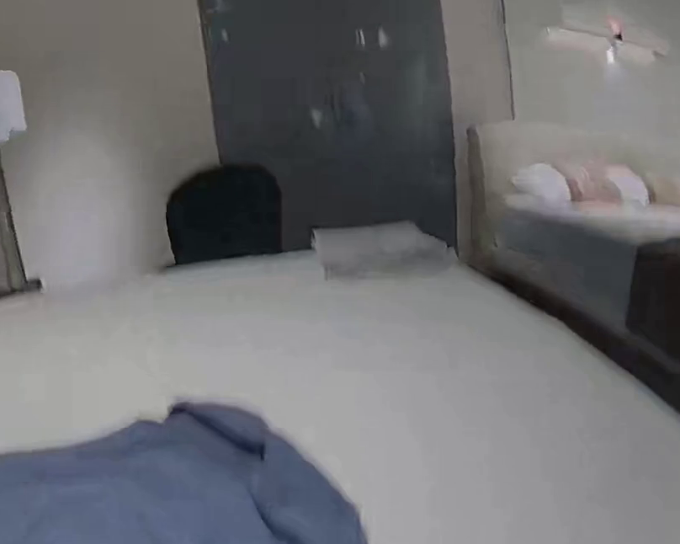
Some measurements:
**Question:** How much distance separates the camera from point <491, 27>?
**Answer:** 2.83 meters

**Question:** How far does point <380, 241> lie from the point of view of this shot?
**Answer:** 1.24 meters

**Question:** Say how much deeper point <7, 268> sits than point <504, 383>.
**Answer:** 1.80 meters

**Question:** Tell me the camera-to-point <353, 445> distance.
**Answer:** 0.45 meters

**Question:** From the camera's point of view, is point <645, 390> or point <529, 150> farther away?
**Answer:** Point <529, 150>

